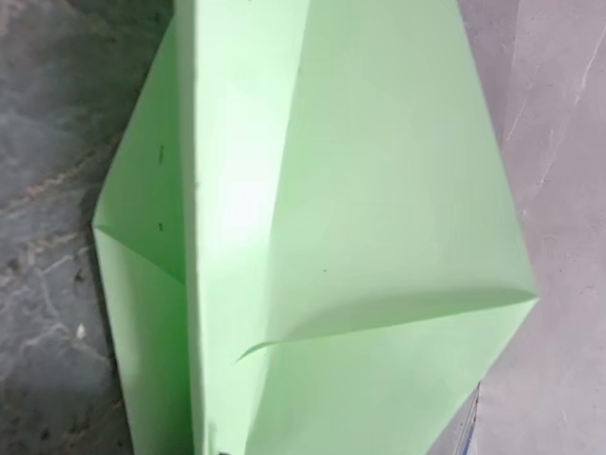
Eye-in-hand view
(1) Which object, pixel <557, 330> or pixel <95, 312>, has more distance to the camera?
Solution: pixel <557, 330>
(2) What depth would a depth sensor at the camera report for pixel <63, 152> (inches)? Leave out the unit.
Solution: 2.2
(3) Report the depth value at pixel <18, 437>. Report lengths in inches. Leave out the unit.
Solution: 2.1
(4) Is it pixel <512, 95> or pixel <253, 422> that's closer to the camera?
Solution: pixel <253, 422>
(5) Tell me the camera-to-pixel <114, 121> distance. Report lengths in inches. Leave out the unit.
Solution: 2.5
